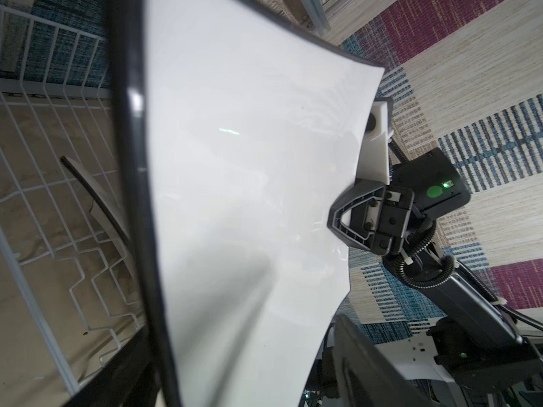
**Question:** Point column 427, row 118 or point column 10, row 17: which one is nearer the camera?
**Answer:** Point column 10, row 17 is the nearer one.

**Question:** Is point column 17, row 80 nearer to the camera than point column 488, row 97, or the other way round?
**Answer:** Point column 17, row 80 is in front.

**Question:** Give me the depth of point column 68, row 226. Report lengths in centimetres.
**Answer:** Estimated at 29.4 centimeters.

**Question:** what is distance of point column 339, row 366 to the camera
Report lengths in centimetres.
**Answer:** Looks like 9.2 centimeters.

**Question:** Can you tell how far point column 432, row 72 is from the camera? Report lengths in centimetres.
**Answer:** Around 59.4 centimeters.

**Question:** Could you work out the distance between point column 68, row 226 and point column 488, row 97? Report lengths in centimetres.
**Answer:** 87.5 centimeters or so.

